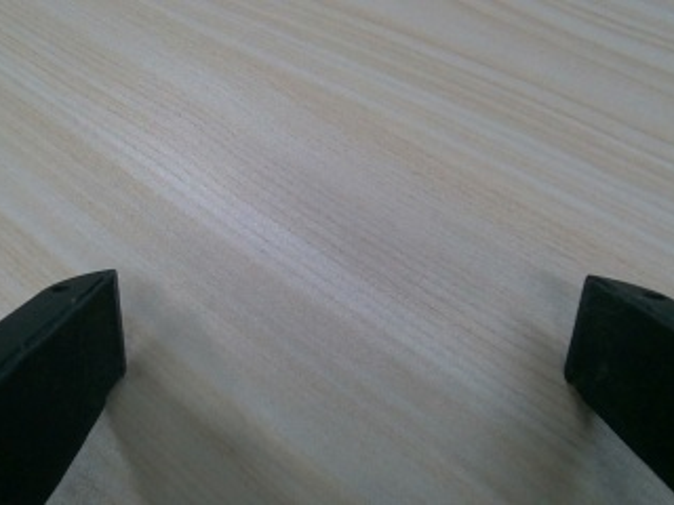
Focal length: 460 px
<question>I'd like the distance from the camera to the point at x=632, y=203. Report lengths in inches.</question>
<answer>4.8 in</answer>
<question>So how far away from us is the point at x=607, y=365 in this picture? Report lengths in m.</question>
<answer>0.077 m</answer>
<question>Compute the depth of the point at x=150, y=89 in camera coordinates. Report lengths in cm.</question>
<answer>12.9 cm</answer>
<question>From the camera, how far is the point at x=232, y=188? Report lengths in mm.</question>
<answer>116 mm</answer>
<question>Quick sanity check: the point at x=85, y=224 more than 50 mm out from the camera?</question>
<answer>yes</answer>
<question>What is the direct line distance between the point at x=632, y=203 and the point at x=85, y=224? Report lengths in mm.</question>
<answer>138 mm</answer>
